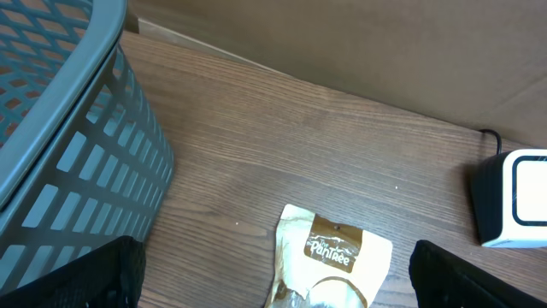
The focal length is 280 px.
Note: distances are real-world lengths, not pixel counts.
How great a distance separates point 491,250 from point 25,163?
0.51 metres

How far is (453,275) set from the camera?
0.241 feet

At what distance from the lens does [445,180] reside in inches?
16.52

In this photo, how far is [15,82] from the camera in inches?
16.36

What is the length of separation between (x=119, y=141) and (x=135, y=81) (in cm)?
5.2

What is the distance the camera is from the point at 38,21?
27.6cm

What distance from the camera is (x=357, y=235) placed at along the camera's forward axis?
37.2cm

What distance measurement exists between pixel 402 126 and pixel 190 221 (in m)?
0.36

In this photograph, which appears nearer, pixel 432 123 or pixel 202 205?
pixel 202 205

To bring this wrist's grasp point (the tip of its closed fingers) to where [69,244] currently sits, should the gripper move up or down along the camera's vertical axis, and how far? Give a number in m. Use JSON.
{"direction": "down", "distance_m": 0.031}

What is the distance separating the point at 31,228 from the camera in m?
0.16

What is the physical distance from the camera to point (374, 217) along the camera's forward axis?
1.307 feet

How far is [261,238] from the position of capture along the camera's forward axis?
1.267 feet

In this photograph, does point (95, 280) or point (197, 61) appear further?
point (197, 61)

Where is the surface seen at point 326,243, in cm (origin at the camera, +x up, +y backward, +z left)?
(-11.5, -36.1, -6.8)

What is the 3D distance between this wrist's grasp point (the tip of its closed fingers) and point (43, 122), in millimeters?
129

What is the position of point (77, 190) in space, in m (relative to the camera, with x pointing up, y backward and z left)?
(-0.024, -0.188, 0.135)

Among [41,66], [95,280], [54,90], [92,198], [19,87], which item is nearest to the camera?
[95,280]

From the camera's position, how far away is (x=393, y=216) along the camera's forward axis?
400 millimetres

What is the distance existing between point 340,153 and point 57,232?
1.169ft

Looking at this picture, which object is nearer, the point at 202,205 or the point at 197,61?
the point at 202,205

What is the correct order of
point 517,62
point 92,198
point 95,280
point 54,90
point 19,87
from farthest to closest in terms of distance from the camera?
point 19,87 → point 517,62 → point 92,198 → point 54,90 → point 95,280

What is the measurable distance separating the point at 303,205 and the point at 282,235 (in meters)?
0.06

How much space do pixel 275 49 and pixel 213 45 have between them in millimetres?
138

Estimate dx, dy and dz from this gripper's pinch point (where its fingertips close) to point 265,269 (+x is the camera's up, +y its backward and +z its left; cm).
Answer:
(-12.1, -27.6, 1.1)

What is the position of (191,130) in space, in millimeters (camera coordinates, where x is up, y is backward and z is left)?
(39, -444, 134)

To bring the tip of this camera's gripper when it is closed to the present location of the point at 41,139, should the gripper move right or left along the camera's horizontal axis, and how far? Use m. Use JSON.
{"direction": "left", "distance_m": 0.111}
